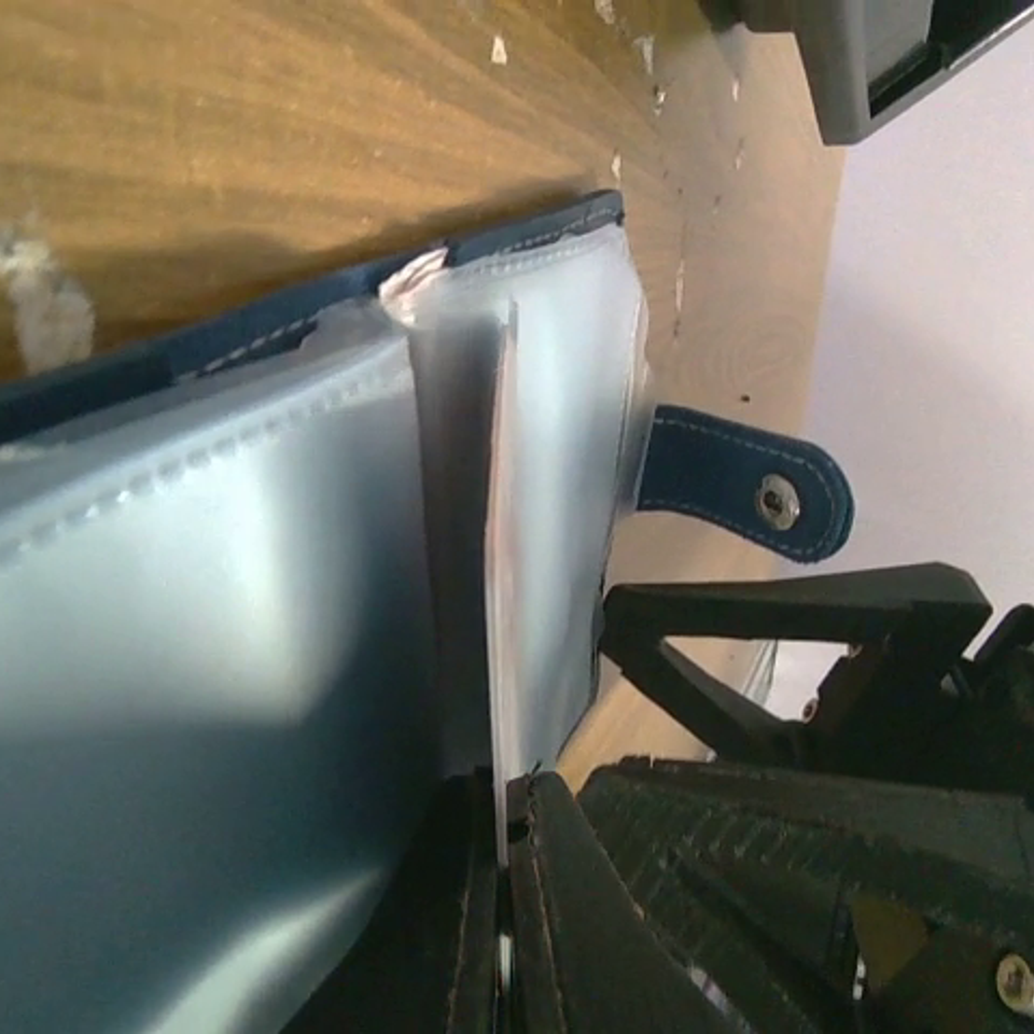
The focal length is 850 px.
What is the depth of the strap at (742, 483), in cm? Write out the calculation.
True span ~ 4.0 cm
Endpoints: (648, 457), (851, 515)
Apparent span = sqrt((851 - 648)**2 + (515 - 457)**2) = 211 px
Distance from the camera = focal length * true span / apparent span = 850 * 4.0 / 211 = 16.1 cm
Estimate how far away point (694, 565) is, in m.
0.28
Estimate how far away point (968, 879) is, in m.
0.11
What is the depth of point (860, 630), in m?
0.17
